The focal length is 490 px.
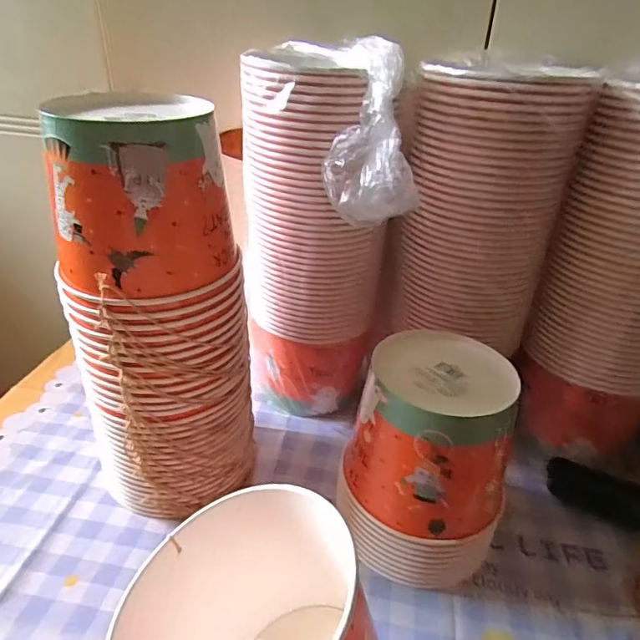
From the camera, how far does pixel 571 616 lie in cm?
45.5

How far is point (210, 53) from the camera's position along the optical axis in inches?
25.30

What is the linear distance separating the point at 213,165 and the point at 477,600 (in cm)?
46.2

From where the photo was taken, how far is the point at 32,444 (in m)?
0.604

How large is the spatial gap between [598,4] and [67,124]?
2.951ft

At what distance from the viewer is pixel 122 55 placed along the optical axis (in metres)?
0.605

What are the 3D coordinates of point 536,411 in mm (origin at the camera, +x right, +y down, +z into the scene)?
(270, 114, 604)

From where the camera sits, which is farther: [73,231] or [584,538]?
[584,538]

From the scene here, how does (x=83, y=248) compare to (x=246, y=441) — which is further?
(x=246, y=441)

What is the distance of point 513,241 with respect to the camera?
19.07 inches

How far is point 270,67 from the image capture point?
0.443m

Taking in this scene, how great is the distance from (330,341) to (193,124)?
31.1 cm

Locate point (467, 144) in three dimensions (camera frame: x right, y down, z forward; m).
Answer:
(0.139, -0.165, 0.456)

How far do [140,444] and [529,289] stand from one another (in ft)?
1.446

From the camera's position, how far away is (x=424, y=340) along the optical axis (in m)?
0.494

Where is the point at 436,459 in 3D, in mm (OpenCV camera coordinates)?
(96, 116, 401)

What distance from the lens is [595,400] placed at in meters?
0.559

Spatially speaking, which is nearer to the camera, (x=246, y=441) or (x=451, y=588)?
(x=451, y=588)

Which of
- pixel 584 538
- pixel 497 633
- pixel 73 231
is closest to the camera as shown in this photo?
pixel 73 231

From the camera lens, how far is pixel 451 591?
466 mm

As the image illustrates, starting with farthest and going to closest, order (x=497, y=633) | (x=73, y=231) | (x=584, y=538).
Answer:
(x=584, y=538) > (x=497, y=633) > (x=73, y=231)

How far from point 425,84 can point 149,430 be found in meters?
0.423

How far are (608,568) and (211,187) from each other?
1.761 ft
